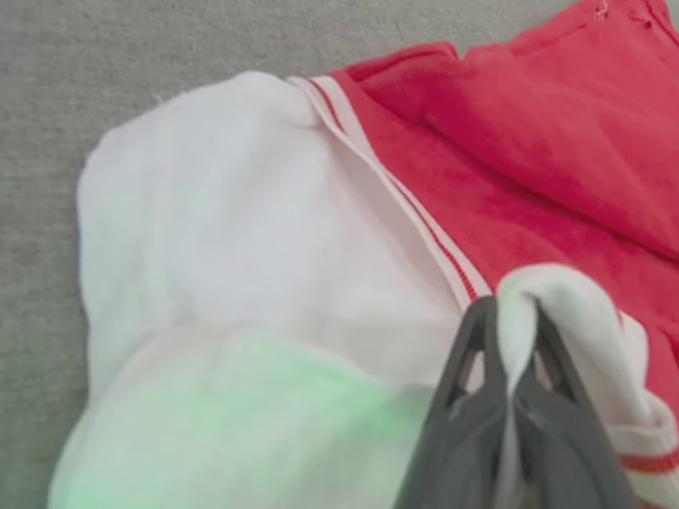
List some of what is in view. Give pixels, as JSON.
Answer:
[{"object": "white sleeve", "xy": [245, 265]}]

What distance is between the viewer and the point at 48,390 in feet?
0.372

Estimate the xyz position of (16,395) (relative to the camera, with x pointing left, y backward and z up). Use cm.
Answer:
(5.0, -11.2, -2.2)

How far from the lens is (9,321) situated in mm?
117

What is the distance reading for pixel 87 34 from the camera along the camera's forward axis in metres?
0.150

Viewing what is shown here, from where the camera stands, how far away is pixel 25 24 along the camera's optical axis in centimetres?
14.7

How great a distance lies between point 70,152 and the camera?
0.135 metres

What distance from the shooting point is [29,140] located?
0.134 meters

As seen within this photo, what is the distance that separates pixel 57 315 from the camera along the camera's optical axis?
0.392 ft

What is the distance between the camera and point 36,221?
0.126m

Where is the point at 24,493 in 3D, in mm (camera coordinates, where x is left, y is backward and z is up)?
(47, -106, -36)
